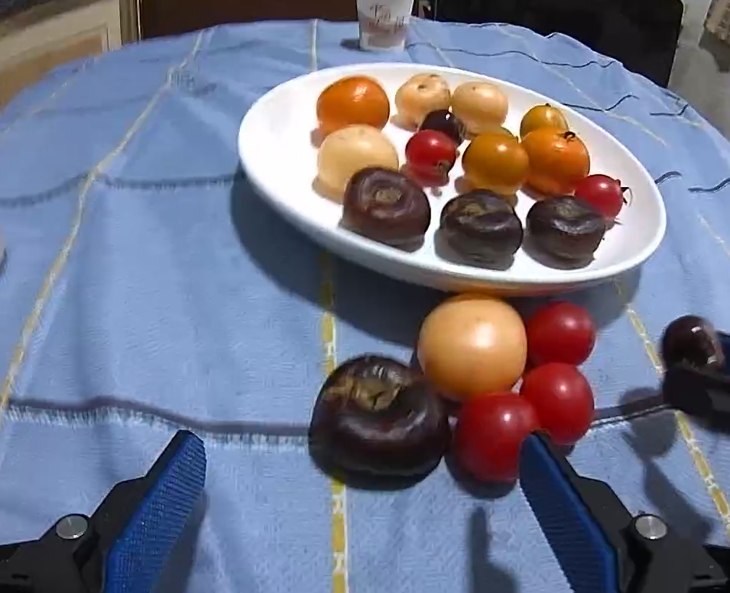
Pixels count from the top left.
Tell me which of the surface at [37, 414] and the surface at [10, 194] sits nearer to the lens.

The surface at [37, 414].

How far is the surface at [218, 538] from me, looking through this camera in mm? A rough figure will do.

About 121mm.

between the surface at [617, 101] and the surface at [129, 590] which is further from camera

The surface at [617, 101].

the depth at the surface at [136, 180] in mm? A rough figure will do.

About 259mm.

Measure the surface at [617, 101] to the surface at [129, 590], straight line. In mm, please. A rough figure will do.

About 571mm.

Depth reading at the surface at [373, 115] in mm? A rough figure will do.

About 257mm.

